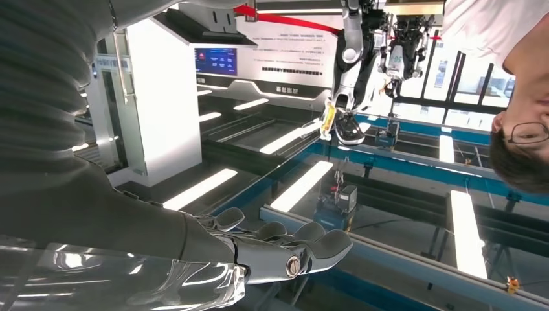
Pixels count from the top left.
The estimated depth of point (348,115) from the camera is 195 cm.
